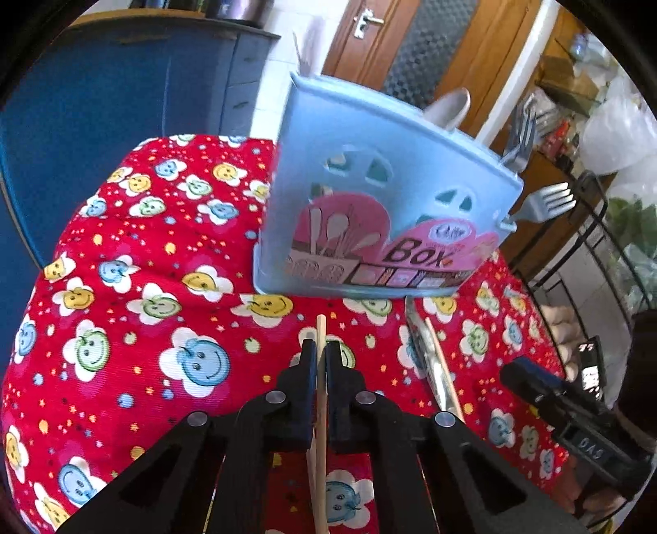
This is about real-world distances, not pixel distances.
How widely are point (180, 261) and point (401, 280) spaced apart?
166 mm

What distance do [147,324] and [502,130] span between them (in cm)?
146.0

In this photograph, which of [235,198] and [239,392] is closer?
[239,392]

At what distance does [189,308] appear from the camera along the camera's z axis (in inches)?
5.91

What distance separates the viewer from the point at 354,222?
0.128 meters

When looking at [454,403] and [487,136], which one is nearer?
[454,403]

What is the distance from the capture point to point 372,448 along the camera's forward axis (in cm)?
6.3

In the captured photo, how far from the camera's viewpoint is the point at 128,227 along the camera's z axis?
0.167 m

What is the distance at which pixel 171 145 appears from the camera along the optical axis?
259 mm

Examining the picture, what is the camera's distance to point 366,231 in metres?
0.133

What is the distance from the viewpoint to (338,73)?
35.80 inches

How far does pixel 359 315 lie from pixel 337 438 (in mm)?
106

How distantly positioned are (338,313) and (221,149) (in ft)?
0.861

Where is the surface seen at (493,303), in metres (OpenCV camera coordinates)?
(0.181, 0.024, 0.226)

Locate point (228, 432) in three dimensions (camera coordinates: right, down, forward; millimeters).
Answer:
(-30, 47, 65)

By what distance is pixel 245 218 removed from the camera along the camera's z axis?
22.0cm

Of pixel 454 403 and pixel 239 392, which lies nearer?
pixel 239 392
